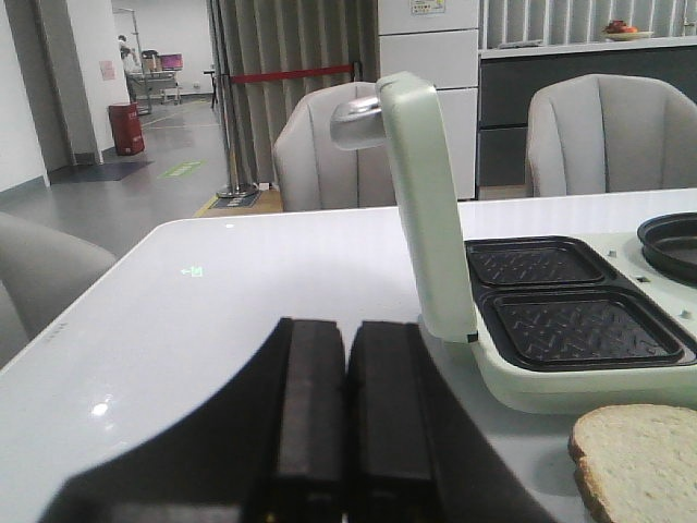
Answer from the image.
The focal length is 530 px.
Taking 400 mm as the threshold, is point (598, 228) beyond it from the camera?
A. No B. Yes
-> B
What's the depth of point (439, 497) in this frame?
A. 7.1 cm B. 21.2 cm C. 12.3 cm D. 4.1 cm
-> A
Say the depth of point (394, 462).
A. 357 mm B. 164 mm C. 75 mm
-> C
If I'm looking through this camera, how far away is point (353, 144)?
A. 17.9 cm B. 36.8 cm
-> B
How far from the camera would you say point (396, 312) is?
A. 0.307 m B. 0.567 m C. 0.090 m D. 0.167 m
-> B
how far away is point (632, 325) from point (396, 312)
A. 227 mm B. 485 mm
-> A
